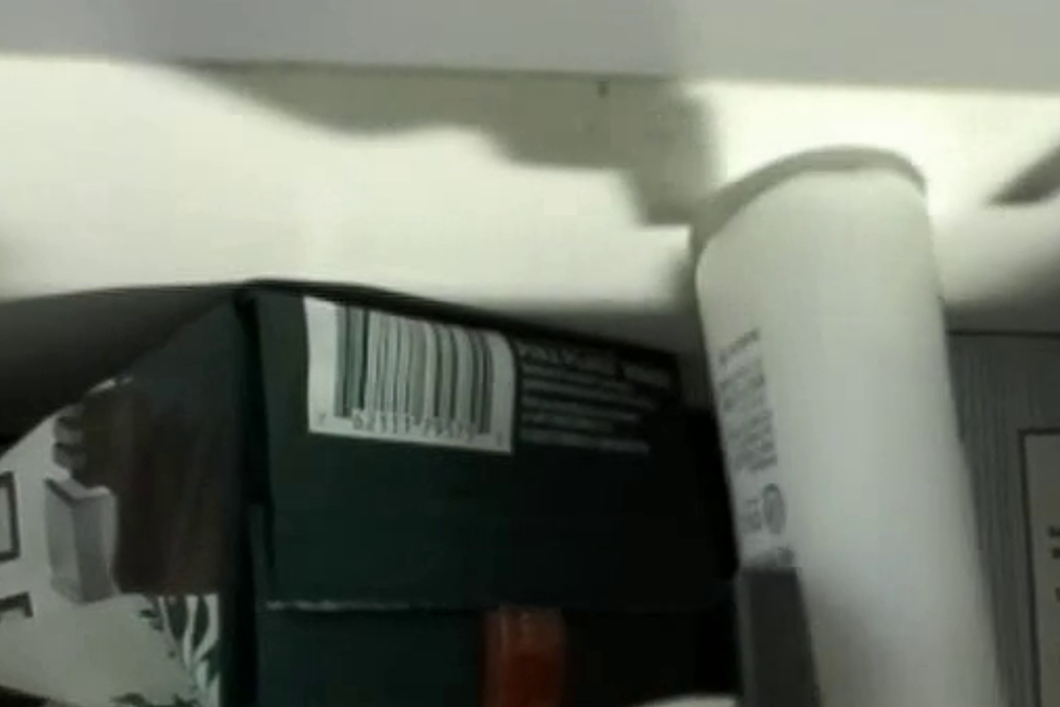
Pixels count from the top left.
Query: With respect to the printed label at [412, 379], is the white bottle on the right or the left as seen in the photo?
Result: Right.
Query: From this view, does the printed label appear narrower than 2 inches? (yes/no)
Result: Yes.
